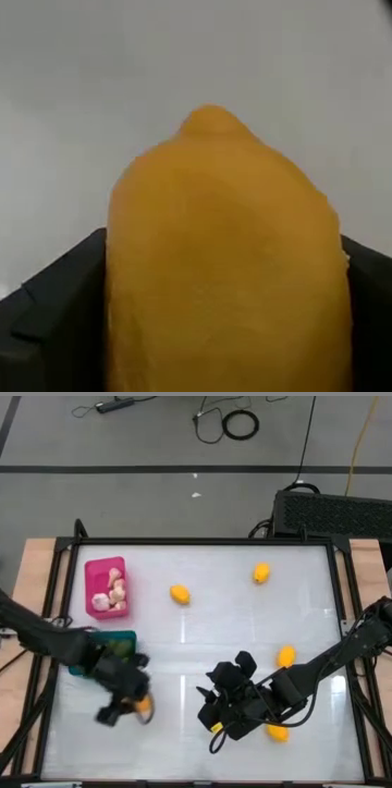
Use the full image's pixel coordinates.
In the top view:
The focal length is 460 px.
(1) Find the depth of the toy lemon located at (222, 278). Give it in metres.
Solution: 0.072
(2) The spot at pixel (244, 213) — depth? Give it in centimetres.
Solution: 7.4
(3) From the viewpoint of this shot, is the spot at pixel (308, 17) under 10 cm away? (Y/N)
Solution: N
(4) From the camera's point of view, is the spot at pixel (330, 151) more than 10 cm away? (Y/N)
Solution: Y
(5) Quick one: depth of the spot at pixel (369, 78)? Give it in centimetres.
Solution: 25.8
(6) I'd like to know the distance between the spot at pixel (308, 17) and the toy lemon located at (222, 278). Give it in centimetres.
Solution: 22.3
